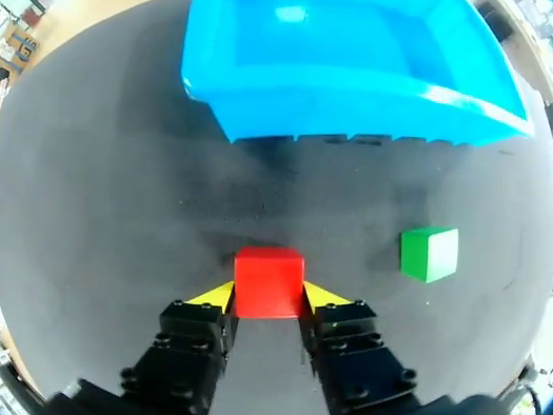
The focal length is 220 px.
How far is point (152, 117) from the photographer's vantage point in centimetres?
12.3

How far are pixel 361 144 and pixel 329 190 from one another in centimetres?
3.7

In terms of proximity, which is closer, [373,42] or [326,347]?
[326,347]

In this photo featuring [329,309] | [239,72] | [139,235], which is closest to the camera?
[239,72]

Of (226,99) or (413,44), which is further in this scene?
(413,44)

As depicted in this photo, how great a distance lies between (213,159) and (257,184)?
30mm

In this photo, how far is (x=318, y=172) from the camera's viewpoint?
127 millimetres

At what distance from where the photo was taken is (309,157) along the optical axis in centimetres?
12.7

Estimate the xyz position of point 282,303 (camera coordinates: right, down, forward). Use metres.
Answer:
(0.003, 0.046, 0.098)

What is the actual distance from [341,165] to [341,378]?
0.110 meters

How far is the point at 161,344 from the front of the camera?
0.201 feet

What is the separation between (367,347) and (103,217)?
0.164 meters

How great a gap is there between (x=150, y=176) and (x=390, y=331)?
0.642 ft

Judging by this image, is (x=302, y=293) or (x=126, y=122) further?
(x=126, y=122)

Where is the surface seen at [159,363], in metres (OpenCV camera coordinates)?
(-0.037, 0.051, 0.050)

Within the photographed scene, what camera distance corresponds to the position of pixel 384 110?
82 mm

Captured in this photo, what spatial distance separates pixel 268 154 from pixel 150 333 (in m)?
0.145

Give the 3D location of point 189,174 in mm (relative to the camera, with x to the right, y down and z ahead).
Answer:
(-52, -20, 124)

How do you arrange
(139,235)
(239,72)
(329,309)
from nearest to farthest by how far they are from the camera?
(239,72) < (329,309) < (139,235)

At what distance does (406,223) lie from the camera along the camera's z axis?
0.131 meters

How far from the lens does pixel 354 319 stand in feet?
0.233

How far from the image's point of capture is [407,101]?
0.068 metres

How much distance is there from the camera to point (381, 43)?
130mm
